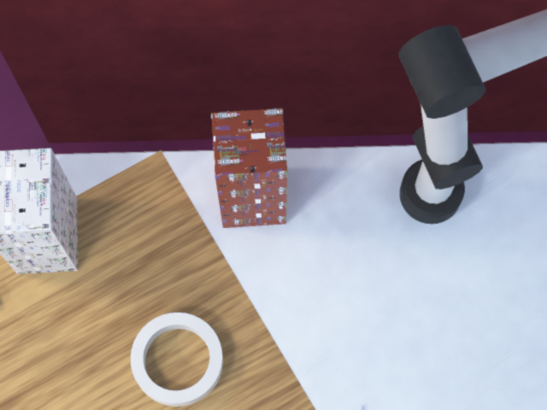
1. Report the depth difference of the surface at x=380, y=114 with respect to the surface at x=419, y=377.
The surface at x=380, y=114 sits 0.65 m further back.
2. Give the depth of the box at x=37, y=213 relative to the camera.
Roughly 1.21 m.
3. For this image, is the surface at x=389, y=135 less than 4 m away from the camera?
yes
4. Let me check the distance from the surface at x=37, y=162 to the box at x=37, y=213.
I'd say 0.06 m.
5. Please tell me the depth of the surface at x=167, y=398 as seen from the camera.
1.29 m or so.
6. For this image, is the surface at x=452, y=274 less than 3 m away from the camera?
yes
7. Depth estimate for the surface at x=37, y=162, please.
Somewhere near 1.22 m.
